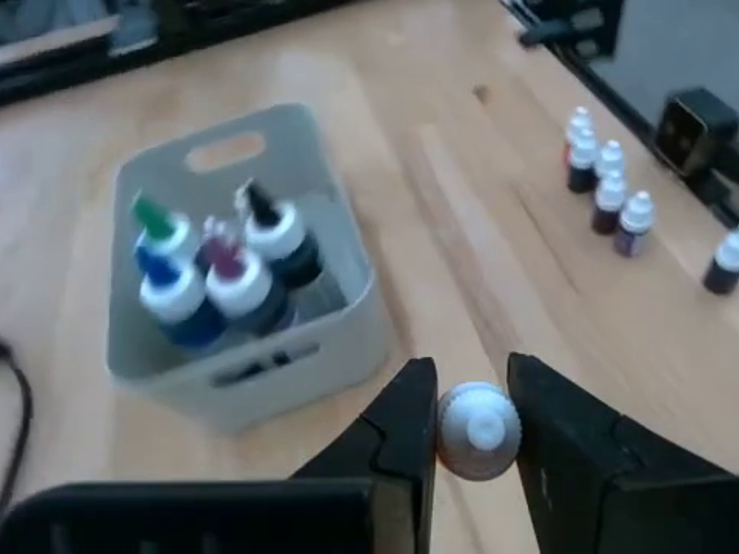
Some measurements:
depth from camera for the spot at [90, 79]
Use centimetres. 63.6 cm
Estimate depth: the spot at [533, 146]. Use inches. 16.0 in
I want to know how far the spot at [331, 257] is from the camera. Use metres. 0.371 m
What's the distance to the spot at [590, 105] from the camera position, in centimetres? 42.6 cm
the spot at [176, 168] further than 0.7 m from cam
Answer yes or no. No
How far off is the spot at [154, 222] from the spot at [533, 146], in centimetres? 29.8 cm
